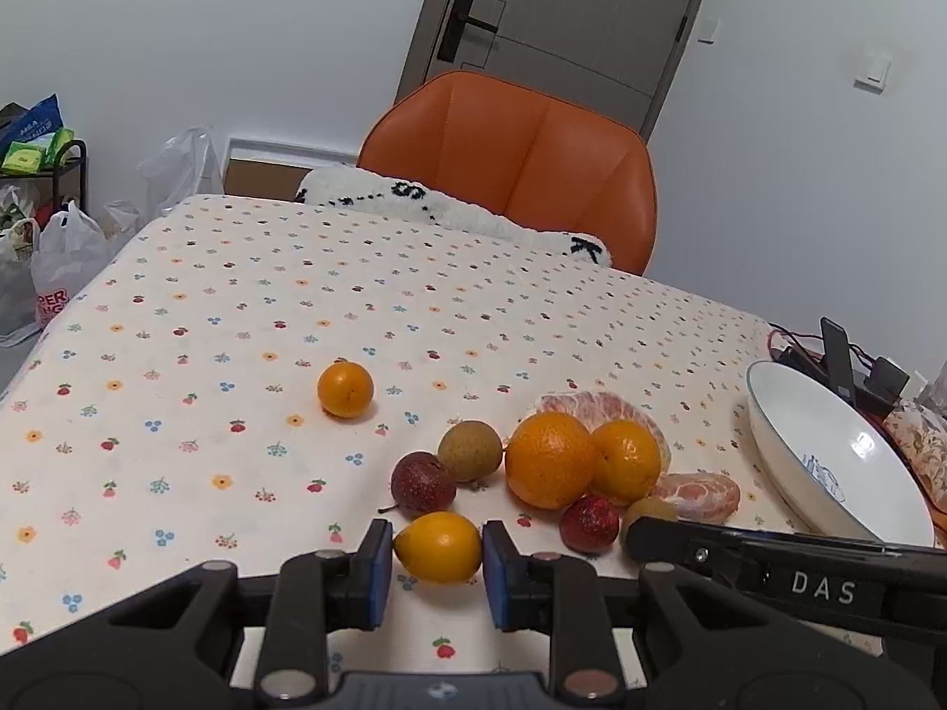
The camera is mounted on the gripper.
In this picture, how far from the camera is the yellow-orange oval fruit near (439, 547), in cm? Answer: 15 centimetres.
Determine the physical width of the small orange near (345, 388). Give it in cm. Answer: 3 centimetres.
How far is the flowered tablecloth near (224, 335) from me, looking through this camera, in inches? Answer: 10 inches.
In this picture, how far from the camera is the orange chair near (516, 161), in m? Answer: 0.79 metres.
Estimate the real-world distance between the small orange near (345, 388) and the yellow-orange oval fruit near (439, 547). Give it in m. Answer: 0.10 metres.
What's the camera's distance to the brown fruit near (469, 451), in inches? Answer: 8 inches.
